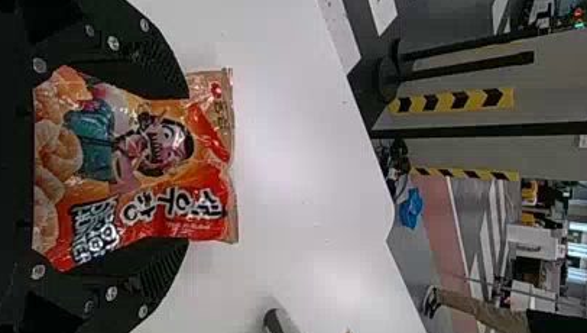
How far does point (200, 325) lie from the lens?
329 mm

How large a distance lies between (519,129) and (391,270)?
0.90 metres

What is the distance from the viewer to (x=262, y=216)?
39.2cm

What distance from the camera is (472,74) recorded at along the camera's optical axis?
2.19 metres

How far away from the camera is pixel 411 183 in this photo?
2.76 metres

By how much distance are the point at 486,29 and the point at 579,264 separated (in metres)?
7.06

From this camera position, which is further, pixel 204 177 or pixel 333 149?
pixel 333 149

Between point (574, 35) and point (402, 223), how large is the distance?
69.82 inches

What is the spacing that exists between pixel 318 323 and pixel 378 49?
211.7 cm

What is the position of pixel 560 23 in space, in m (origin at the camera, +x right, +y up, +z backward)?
(6.999, 3.744, -8.100)

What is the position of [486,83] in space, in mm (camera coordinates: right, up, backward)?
(1291, 557, -2069)

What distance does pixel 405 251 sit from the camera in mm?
2770

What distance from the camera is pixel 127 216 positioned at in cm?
22.5

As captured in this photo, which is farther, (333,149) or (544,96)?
(544,96)

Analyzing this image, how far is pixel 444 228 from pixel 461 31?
98.17 inches

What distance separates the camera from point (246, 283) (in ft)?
1.23

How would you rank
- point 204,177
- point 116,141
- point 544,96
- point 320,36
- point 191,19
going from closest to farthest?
point 116,141, point 204,177, point 191,19, point 320,36, point 544,96

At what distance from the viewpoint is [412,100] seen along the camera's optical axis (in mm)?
2294

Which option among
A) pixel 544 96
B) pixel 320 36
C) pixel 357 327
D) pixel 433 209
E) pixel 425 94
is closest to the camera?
pixel 320 36

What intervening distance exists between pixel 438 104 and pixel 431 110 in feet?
0.20

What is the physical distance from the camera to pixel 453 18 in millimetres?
3627

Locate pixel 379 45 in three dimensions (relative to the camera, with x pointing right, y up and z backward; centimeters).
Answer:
(61.7, 86.6, -223.5)

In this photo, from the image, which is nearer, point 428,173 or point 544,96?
point 544,96
